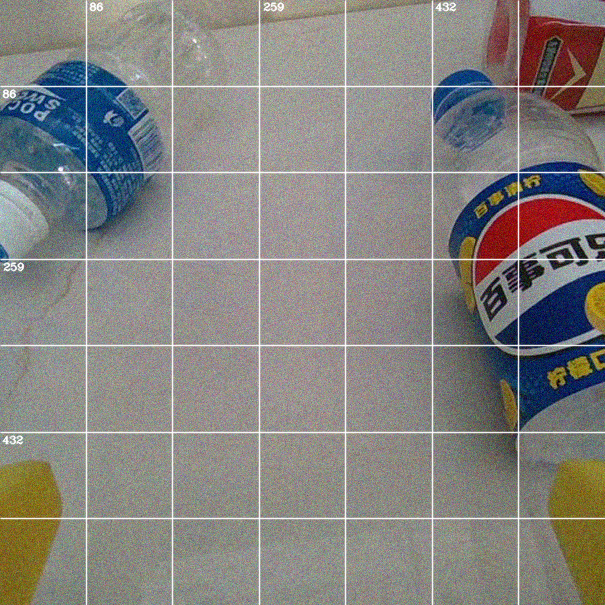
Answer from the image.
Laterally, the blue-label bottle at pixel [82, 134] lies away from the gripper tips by 0.091 m to the left.
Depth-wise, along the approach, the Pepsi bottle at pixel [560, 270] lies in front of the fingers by 0.056 m.
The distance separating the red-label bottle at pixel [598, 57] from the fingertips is 0.254 m.
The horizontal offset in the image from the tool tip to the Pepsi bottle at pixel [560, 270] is 0.070 m to the right.
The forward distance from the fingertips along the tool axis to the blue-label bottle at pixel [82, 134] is 0.143 m.
